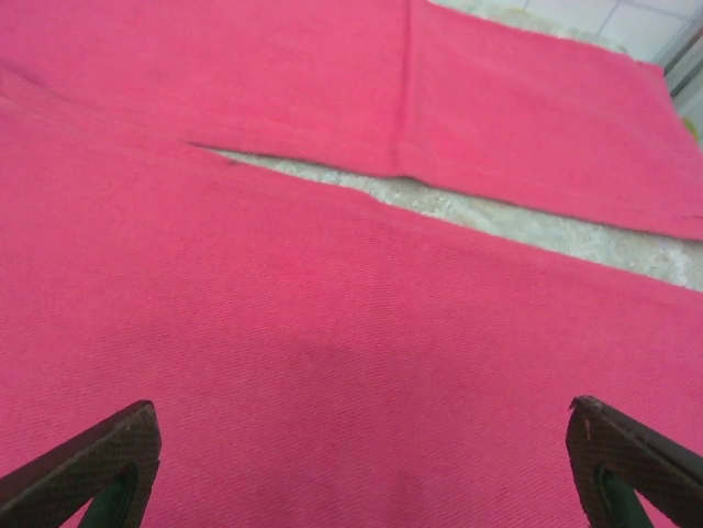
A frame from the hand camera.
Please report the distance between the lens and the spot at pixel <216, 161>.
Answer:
21.1 cm
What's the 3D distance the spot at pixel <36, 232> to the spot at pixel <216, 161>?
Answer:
8.1 cm
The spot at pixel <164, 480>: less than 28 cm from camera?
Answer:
yes
